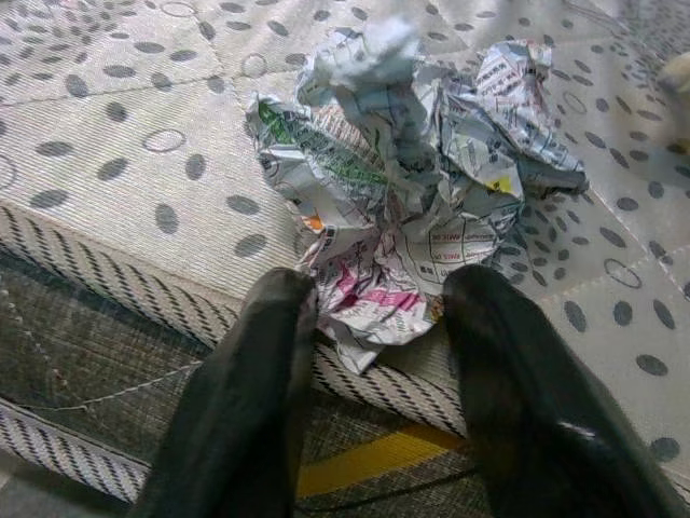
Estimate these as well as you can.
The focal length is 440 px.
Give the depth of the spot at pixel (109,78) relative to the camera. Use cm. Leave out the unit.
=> 12.5
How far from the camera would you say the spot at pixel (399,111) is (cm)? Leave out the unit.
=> 8.1
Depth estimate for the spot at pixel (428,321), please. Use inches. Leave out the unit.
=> 3.9
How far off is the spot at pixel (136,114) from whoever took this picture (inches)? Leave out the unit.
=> 4.7
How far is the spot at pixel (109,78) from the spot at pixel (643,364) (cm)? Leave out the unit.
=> 16.1
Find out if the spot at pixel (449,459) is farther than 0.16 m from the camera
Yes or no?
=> No.
